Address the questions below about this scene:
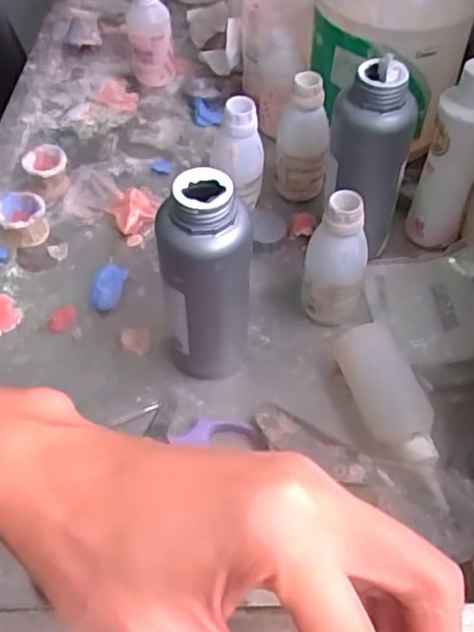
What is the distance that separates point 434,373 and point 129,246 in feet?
1.030

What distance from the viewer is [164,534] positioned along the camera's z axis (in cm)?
16.7

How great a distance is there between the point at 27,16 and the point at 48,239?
35.20 inches

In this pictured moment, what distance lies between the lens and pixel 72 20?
840mm

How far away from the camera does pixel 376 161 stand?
0.521m

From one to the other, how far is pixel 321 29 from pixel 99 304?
35.5 centimetres

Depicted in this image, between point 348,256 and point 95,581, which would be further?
point 348,256

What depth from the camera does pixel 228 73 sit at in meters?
0.779

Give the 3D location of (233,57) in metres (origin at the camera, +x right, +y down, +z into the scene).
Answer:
(-0.004, -0.304, 0.757)

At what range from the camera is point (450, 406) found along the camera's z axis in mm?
543

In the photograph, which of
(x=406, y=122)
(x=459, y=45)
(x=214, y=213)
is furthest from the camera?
(x=459, y=45)

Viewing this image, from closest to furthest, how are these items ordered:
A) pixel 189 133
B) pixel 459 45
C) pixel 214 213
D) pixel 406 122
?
pixel 214 213 < pixel 406 122 < pixel 459 45 < pixel 189 133

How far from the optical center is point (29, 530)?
7.31 inches

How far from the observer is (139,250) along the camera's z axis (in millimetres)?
639

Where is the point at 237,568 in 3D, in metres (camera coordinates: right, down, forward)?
(0.000, 0.065, 0.168)

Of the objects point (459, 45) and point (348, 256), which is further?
point (459, 45)

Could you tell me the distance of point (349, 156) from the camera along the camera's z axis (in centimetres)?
53.5

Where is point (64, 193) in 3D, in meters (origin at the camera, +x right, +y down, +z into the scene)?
(-0.183, -0.130, 0.690)

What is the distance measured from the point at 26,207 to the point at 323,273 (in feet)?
0.986

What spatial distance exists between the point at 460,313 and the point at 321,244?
0.157m

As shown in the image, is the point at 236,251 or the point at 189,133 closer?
the point at 236,251

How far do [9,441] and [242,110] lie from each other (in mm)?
432

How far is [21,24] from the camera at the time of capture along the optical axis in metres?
1.353
